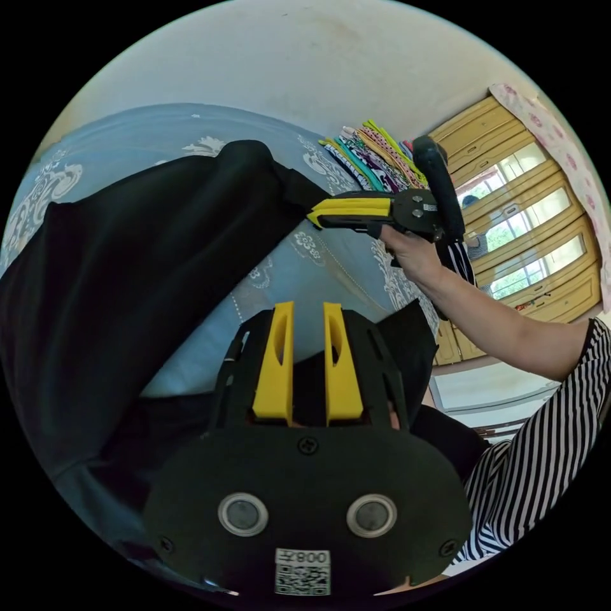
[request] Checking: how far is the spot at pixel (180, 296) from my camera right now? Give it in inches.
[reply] 6.1 inches
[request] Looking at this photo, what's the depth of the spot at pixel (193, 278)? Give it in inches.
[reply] 6.6 inches
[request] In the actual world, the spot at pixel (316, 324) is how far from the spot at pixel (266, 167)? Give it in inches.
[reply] 12.4 inches
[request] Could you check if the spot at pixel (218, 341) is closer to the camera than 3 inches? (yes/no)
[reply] no
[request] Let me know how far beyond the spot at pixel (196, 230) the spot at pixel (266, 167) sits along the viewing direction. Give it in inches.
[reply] 3.9 inches
